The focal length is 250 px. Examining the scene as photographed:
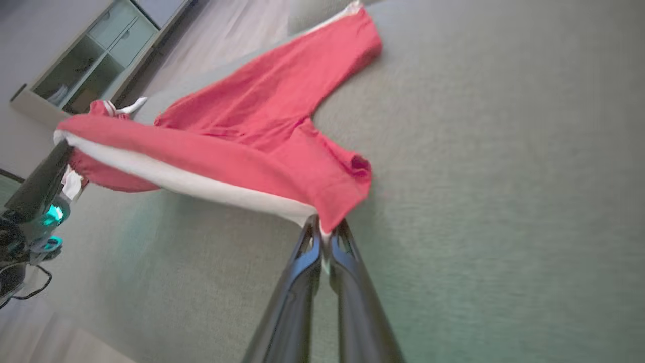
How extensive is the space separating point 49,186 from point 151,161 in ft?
0.500

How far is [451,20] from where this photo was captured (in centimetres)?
25.5

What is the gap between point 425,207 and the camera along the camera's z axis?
0.577 ft

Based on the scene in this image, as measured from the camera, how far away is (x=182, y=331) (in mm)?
235

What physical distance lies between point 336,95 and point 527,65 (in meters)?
0.165

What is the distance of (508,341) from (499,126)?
0.142 m

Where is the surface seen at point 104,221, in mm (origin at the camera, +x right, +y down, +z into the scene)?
(-343, 31, 381)

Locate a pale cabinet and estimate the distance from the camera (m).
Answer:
[95,55], 1.701 m

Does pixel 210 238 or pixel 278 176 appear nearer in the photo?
pixel 278 176

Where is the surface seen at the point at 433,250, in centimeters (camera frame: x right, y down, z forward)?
(7.3, 3.3, 16.3)

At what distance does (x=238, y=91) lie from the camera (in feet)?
1.094

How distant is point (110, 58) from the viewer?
1.717 meters

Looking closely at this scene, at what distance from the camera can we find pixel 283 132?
255 mm

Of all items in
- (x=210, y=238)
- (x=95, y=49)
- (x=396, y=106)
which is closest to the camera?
(x=396, y=106)

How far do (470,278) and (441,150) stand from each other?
0.094 m

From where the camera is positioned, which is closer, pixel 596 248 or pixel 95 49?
pixel 596 248

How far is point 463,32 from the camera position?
237 mm

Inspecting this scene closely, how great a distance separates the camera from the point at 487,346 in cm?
13.4
